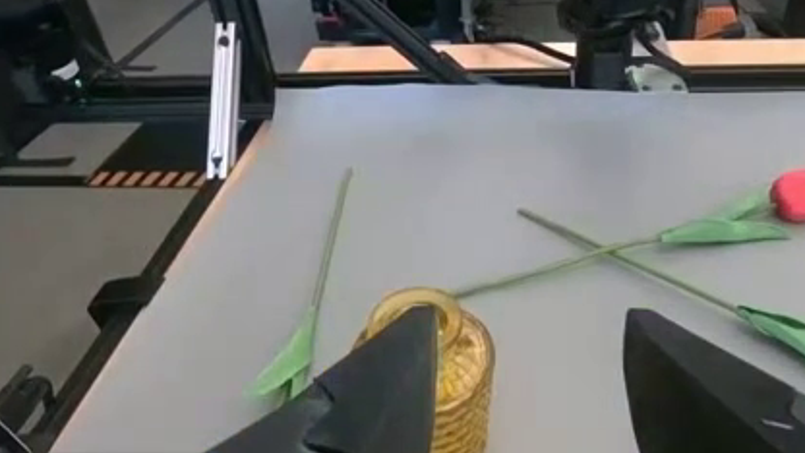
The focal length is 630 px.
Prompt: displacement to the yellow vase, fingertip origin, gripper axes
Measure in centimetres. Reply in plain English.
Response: For the tool tip to get to the yellow vase, move it 1.5 cm left, 10.8 cm down and 16.3 cm forward.

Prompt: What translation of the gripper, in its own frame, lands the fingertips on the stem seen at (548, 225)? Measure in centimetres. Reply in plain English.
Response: Measured from the fingertips in the gripper's frame, the stem seen at (548, 225) lies 4.6 cm right, 12.3 cm down and 37.1 cm forward.

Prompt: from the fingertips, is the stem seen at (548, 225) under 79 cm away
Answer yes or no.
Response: yes

